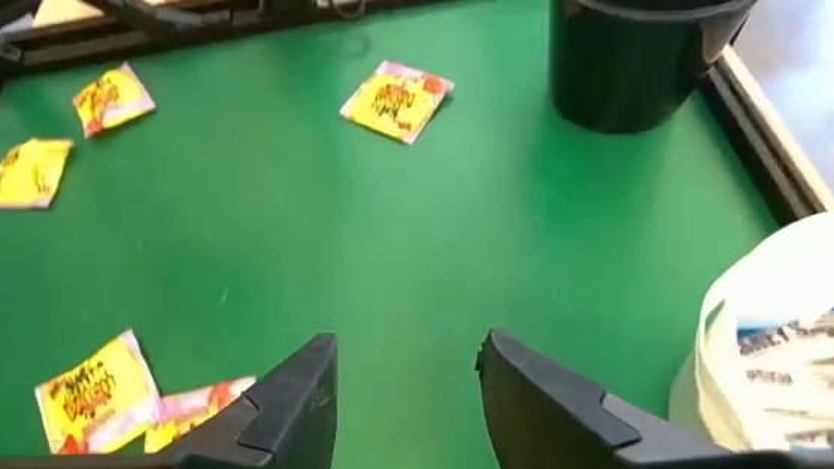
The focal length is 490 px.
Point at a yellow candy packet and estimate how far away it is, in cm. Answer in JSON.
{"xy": [112, 102], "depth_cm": 50.7}
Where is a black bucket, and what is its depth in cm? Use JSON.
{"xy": [633, 47], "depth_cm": 31.9}
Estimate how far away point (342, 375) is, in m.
0.336
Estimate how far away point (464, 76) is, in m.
0.467
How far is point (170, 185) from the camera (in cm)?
45.1
